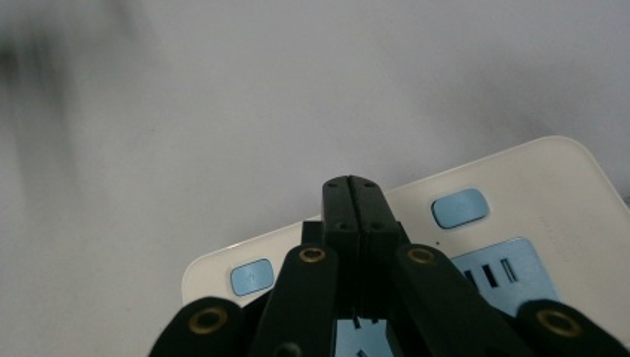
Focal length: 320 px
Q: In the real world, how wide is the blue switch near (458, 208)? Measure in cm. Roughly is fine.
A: 1 centimetre
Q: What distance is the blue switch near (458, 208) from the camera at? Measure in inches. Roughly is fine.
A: 5 inches
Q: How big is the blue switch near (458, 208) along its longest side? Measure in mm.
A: 19 millimetres
